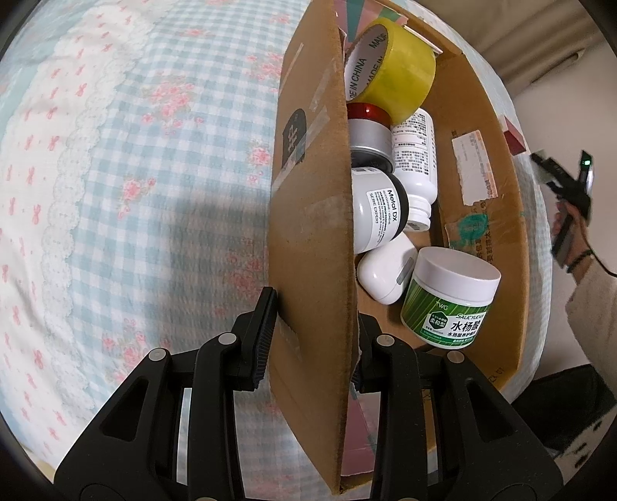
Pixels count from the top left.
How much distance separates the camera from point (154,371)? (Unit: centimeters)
Roughly 6.2 cm from the viewpoint.

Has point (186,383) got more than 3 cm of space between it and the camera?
Yes.

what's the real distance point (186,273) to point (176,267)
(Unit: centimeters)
roughly 0.8 cm

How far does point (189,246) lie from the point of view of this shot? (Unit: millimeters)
Maybe 142 mm.

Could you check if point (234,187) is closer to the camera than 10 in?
Yes.

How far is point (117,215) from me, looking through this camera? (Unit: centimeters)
Roughly 12.2 cm.

